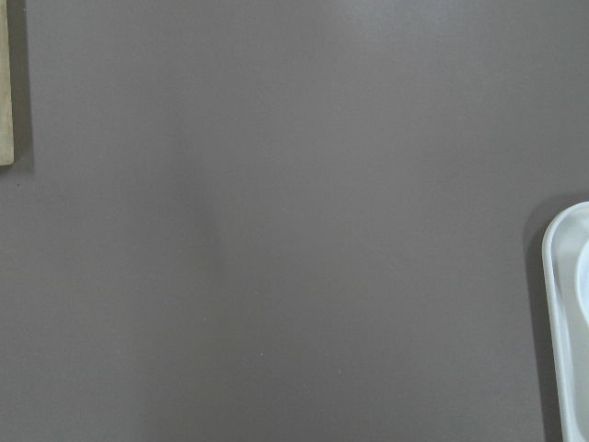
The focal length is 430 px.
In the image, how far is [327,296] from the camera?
0.30 m

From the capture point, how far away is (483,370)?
296 mm

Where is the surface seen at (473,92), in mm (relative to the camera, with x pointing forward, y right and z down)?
(307, 128, -94)

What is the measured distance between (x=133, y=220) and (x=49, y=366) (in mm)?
113

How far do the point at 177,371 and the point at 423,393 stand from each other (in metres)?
0.17

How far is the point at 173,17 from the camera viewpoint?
1.001ft

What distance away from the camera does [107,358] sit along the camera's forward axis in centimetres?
29.0

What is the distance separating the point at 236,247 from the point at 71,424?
6.37 inches

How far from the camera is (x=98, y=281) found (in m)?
0.29

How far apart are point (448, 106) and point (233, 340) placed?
0.22 metres

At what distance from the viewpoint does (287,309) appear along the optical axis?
11.62 inches

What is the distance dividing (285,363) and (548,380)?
0.18m

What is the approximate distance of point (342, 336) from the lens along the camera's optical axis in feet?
0.97

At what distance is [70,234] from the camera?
0.965ft

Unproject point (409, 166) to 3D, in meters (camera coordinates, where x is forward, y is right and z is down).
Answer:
(0.303, 0.081, -0.041)

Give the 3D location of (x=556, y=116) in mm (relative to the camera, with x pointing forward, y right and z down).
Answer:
(308, 189, -77)

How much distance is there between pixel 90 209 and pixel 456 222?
25.5 centimetres

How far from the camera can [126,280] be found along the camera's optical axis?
29.3 cm
